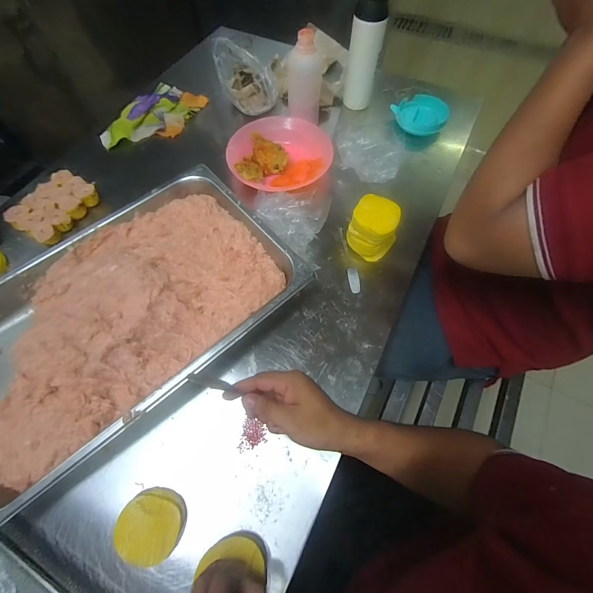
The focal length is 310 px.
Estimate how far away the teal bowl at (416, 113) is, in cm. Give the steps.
Opposite edges: (390, 109), (449, 109)
Actual size ~ 14.0 cm
Size in pixels = 449 - 390 = 59 px
Distance = focal length * actual size / size in pixels = 310 * 14.0 / 59 = 73.6 cm
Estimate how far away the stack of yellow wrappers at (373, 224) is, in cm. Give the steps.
Opposite edges: (384, 197), (363, 259)
Actual size ~ 11.9 cm
Size in pixels = sqrt((384 - 363)**2 + (259 - 197)**2) = 65 px
Distance = focal length * actual size / size in pixels = 310 * 11.9 / 65 = 56.8 cm
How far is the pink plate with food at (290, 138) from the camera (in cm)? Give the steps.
Opposite edges: (225, 153), (333, 153)
Actual size ~ 23.2 cm
Size in pixels = 333 - 225 = 108 px
Distance = focal length * actual size / size in pixels = 310 * 23.2 / 108 = 66.6 cm
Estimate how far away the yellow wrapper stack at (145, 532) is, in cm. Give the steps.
Opposite edges: (149, 488), (149, 568)
Actual size ~ 10.1 cm
Size in pixels = 568 - 488 = 80 px
Distance = focal length * actual size / size in pixels = 310 * 10.1 / 80 = 39.1 cm
